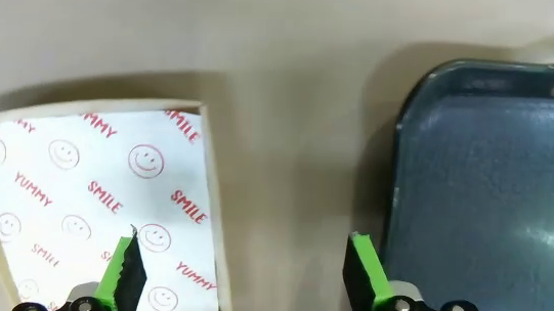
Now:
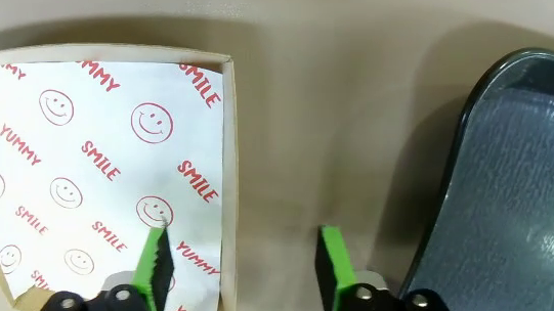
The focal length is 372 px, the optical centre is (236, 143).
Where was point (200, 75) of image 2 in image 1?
[182, 118]
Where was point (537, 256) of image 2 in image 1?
[505, 242]
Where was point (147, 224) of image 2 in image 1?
[149, 249]
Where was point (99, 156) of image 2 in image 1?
[104, 193]
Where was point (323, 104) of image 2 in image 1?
[285, 132]
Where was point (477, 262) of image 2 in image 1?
[447, 253]
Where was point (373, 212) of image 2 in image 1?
[342, 218]
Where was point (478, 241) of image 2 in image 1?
[444, 234]
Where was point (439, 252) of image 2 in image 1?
[408, 247]
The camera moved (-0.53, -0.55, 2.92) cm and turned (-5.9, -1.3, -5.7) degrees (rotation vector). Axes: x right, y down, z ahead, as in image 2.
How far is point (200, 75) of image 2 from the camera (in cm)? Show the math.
Match in image 1: (182, 118)
Lens distortion: small
Corrected for the turn = (182, 118) rotated by (5.9, 1.3, 5.7) degrees = (195, 74)
Disparity in x = 195 - 200 = -5 px, too small to triangulate
Estimated depth ≈ 13.4 cm
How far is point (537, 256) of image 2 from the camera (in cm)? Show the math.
Match in image 1: (505, 242)
Lens distortion: too large to triangulate
Estimated depth ≈ 15.0 cm
